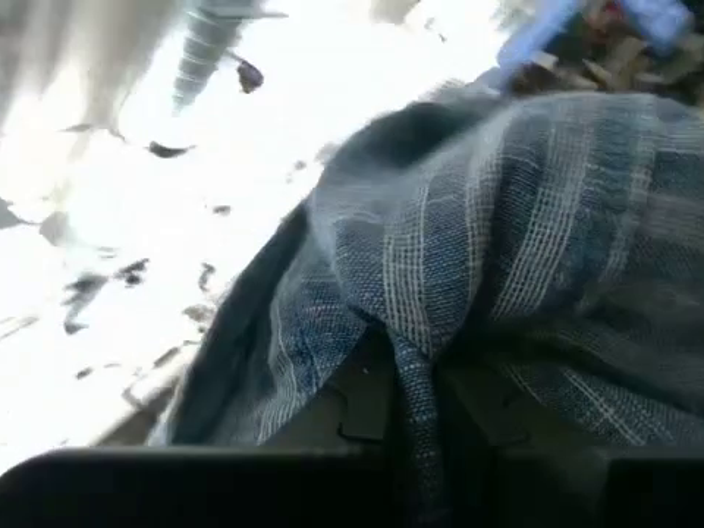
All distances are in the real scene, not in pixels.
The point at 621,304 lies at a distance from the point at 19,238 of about 2.89 meters.
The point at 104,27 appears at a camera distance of 2.05 meters.
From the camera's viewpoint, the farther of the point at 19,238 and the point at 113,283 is the point at 113,283.
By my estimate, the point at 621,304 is 0.09 meters from the camera.
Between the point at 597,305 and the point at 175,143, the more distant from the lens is the point at 175,143.
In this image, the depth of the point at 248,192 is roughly 3.06 meters.
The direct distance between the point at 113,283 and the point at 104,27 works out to 1.42 meters.
